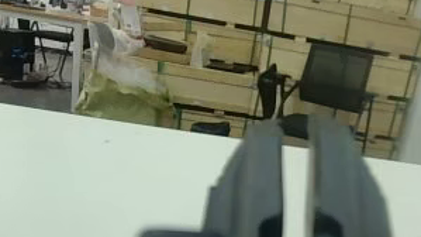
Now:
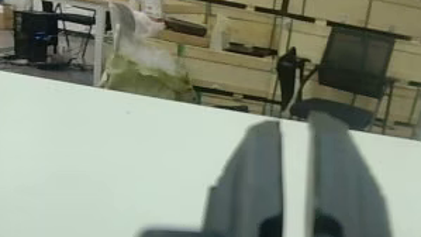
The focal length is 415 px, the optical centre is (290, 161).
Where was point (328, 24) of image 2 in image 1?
[308, 41]
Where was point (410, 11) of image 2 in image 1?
[387, 28]
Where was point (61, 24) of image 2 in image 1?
[38, 41]
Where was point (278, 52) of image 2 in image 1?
[258, 69]
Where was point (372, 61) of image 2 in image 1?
[352, 76]
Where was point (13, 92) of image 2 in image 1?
out of view
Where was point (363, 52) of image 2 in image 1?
[343, 68]
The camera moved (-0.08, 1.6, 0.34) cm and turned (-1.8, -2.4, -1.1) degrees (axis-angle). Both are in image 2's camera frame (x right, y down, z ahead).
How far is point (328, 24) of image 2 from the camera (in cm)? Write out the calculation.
In image 1: (308, 41)
Lens distortion: small
With the camera's turn undone = (308, 41) rotated by (1.8, 2.4, 1.1) degrees = (328, 27)
Disparity in y = 27 − 24 = 3 px, too small to triangulate
Estimated depth ≈ 269.3 cm
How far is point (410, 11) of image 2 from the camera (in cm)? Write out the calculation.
In image 1: (387, 28)
Lens distortion: small
With the camera's turn undone = (387, 28) rotated by (1.8, 2.4, 1.1) degrees = (409, 14)
Disparity in y = 14 − 11 = 3 px, too small to triangulate
Estimated depth ≈ 264.7 cm
